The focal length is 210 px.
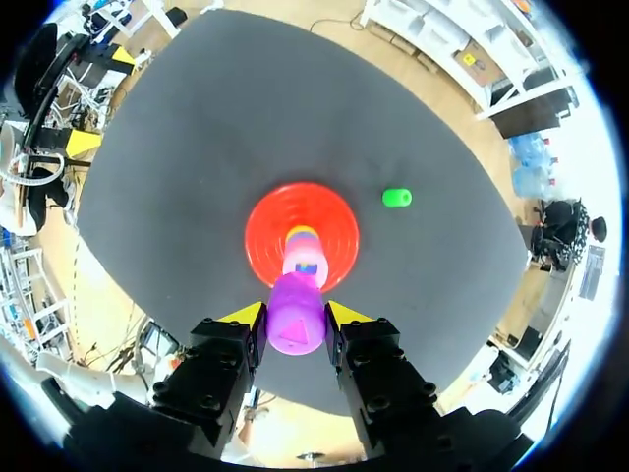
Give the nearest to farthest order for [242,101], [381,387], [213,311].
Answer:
[381,387]
[242,101]
[213,311]

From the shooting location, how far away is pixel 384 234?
32.3 cm

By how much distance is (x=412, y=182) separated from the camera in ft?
1.033

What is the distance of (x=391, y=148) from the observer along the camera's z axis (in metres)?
0.307

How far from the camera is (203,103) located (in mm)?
287

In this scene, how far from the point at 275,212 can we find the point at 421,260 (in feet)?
0.876

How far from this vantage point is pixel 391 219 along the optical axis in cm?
32.1

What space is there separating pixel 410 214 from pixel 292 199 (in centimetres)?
20.1

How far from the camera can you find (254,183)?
1.009 ft

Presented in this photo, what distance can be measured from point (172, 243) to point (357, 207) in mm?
318

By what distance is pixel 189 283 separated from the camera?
321 millimetres

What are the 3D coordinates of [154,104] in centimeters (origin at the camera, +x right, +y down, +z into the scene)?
(-29.4, -24.9, 27.8)

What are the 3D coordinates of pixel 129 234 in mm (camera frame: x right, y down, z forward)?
(-344, 10, 307)

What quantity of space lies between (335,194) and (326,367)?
1.082 feet

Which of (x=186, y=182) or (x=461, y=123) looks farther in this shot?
(x=461, y=123)

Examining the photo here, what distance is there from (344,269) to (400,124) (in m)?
0.268

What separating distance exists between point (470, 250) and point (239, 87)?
1.805 ft

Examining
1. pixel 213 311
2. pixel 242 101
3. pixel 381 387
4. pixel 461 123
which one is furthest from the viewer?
pixel 461 123

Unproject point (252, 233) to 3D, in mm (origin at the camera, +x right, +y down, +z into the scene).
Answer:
(-73, 6, 295)

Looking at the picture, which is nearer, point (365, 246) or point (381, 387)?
point (381, 387)

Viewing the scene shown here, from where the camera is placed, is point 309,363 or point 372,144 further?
point 309,363

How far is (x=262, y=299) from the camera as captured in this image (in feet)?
1.072

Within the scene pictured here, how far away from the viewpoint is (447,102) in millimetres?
947
